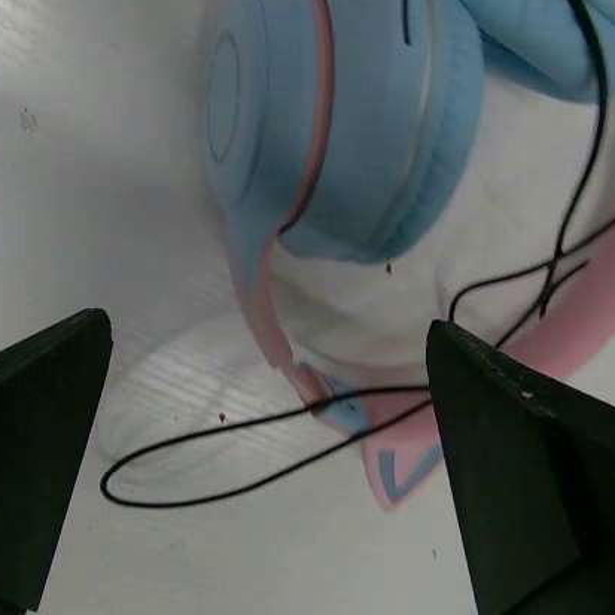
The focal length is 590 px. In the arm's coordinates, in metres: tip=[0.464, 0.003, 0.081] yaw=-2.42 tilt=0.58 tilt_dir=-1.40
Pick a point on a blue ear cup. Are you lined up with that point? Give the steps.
Blue ear cup: at (340, 109)
Going straight down, the gripper lands at: (212, 241)
Error right in the image ~ 0.016 m
Error up in the image ~ 0.056 m
Image right, in the arm's axes = (cos(yaw), sin(yaw)) = (cos(-2.42), sin(-2.42)) = (-0.751, -0.661)
Image up, in the arm's axes = (-sin(yaw), cos(yaw)) = (0.661, -0.751)
Move = error right * image right + error up * image up = 0.016 * (-0.751, -0.661) + 0.056 * (0.661, -0.751) = (0.025, -0.053) m
Target = tip + move = (0.464, 0.003) + (0.025, -0.053) = (0.489, -0.050) m
Distance to move = sqrt(0.025**2 + (-0.053)**2) = 0.059 m
Lined up (within 0.02 m)? 0.059 >= 0.02, so no
